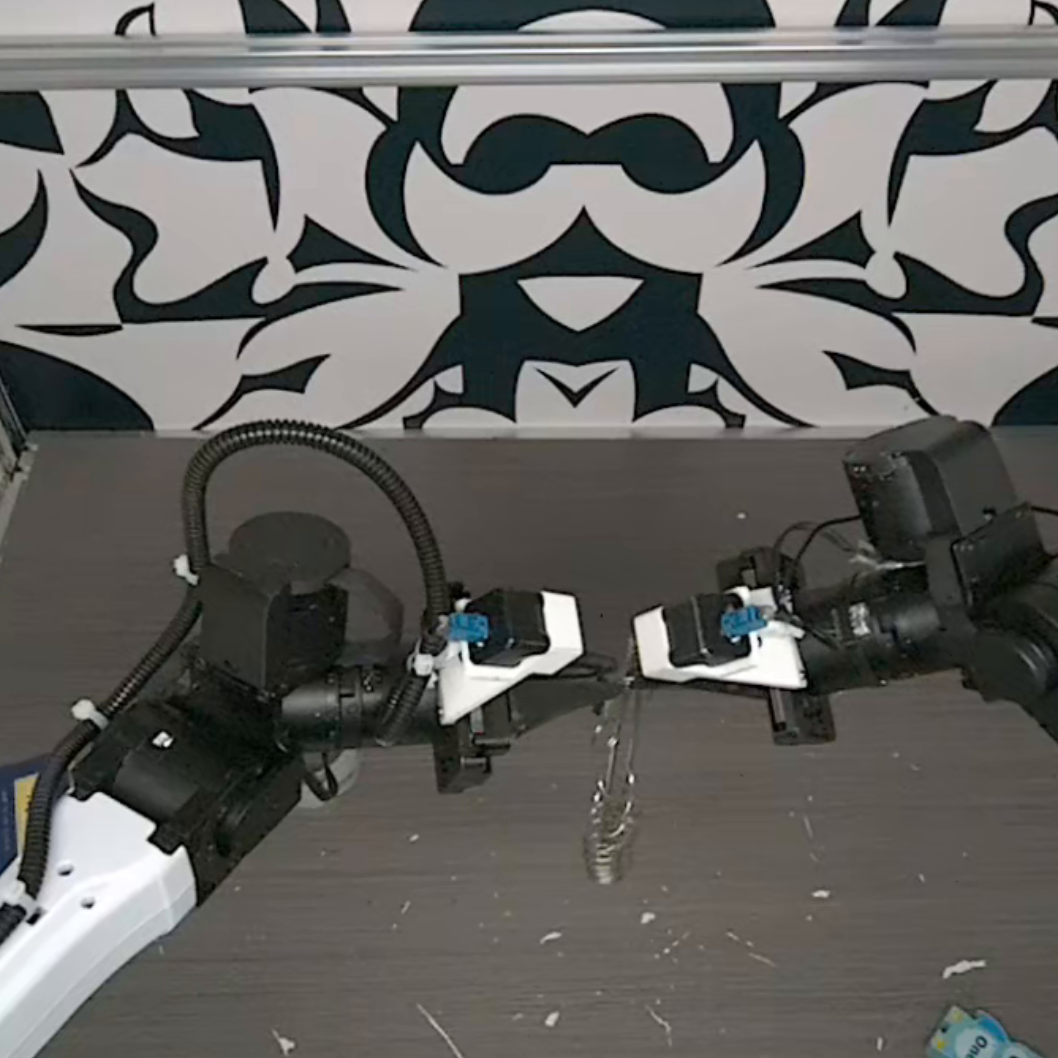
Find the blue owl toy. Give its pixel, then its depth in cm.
(976, 1049), 83.4 cm
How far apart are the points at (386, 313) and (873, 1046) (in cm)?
76.2
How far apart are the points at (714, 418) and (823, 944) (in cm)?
56.9
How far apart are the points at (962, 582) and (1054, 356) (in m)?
0.782
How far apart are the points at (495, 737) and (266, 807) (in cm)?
11.7
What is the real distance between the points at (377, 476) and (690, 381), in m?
0.773
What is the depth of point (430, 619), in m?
0.657
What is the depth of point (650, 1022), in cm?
86.4
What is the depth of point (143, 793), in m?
0.532
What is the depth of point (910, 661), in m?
0.587
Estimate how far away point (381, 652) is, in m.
0.612
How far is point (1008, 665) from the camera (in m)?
0.506
